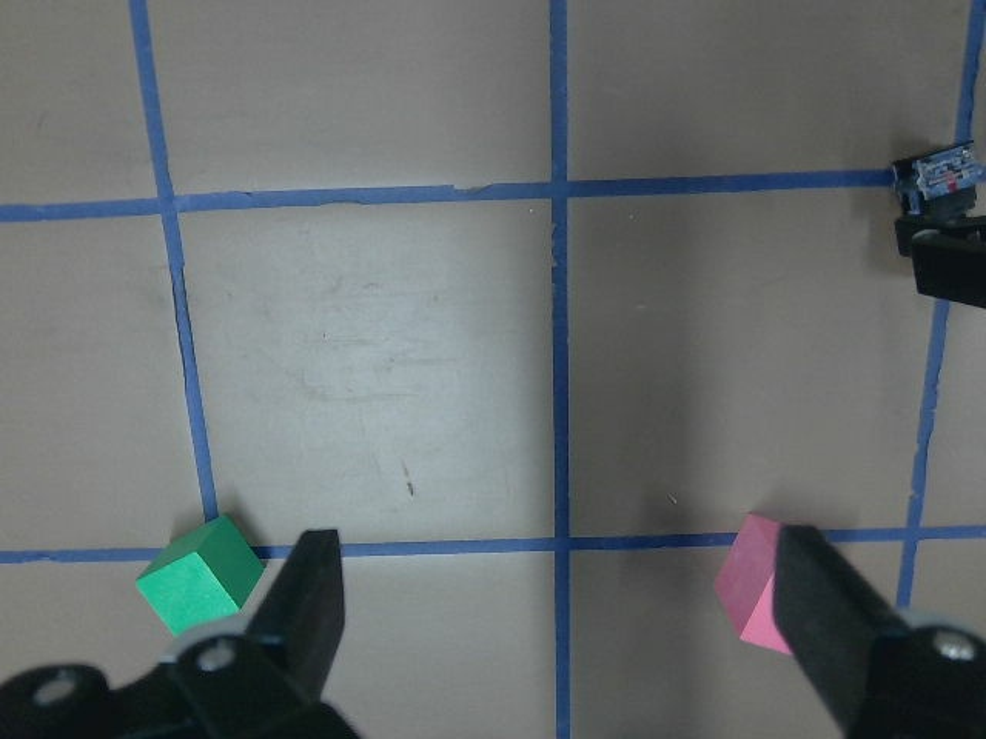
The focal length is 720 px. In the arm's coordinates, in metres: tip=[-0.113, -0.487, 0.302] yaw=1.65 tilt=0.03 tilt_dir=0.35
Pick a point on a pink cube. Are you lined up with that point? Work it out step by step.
Pink cube: at (744, 584)
Where the gripper would land: (529, 315)
Error right in the picture ≈ 0.134 m
Error up in the picture ≈ -0.171 m
Picture right, in the arm's axes = (cos(yaw), sin(yaw)) = (cos(1.65), sin(1.65)) = (-0.079, 0.997)
Picture up, in the arm's axes = (-sin(yaw), cos(yaw)) = (-0.997, -0.079)
Move = error right × picture right + error up × picture up = 0.134 × (-0.079, 0.997) + (-0.171) × (-0.997, -0.079) = (0.160, 0.147) m
New position = tip + move = (-0.113, -0.487) + (0.160, 0.147) = (0.047, -0.340) m
Length of the move = √(0.160² + 0.147²) = 0.217 m
Lined up (within 0.02 m)? 0.217 ≥ 0.02, so no
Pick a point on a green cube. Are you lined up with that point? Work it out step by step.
Green cube: at (201, 581)
Where the gripper would land: (529, 315)
Error right in the picture ≈ -0.209 m
Error up in the picture ≈ -0.157 m
Picture right, in the arm's axes = (cos(yaw), sin(yaw)) = (cos(1.65), sin(1.65)) = (-0.079, 0.997)
Picture up, in the arm's axes = (-sin(yaw), cos(yaw)) = (-0.997, -0.079)
Move = error right × picture right + error up × picture up = -0.209 × (-0.079, 0.997) + (-0.157) × (-0.997, -0.079) = (0.173, -0.196) m
New position = tip + move = (-0.113, -0.487) + (0.173, -0.196) = (0.060, -0.683) m
Length of the move = √(0.173² + (-0.196)²) = 0.261 m
Lined up (within 0.02 m)? 0.261 ≥ 0.02, so no
